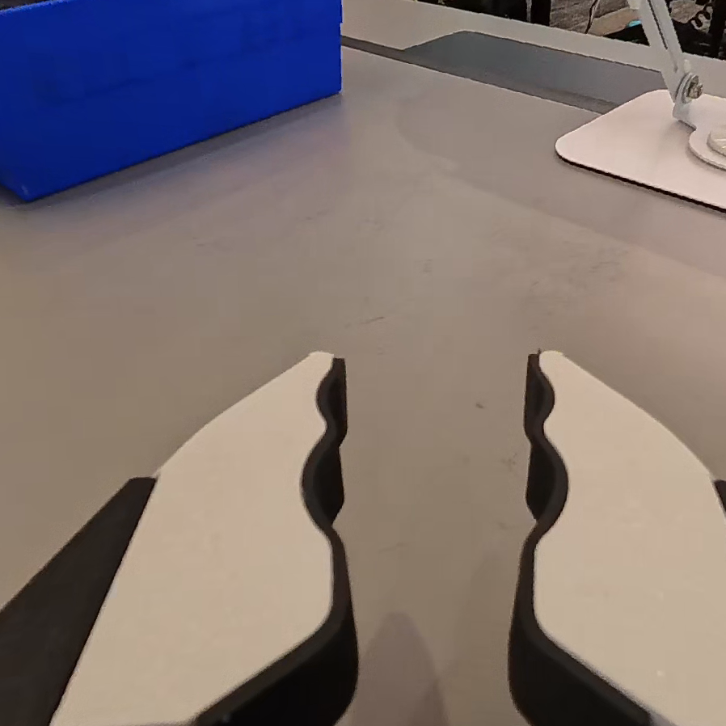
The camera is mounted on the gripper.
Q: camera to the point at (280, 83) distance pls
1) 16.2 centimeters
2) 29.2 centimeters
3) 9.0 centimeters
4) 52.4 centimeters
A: 4)
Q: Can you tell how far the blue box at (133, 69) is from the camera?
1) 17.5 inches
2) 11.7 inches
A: 1)
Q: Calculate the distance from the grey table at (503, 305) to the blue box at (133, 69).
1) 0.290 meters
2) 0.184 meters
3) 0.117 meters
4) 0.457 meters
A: 1)
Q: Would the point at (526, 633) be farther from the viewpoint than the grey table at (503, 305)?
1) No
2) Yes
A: 1)
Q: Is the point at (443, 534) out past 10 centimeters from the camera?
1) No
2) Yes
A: 2)
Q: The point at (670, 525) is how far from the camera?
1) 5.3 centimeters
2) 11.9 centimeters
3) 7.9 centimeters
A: 3)
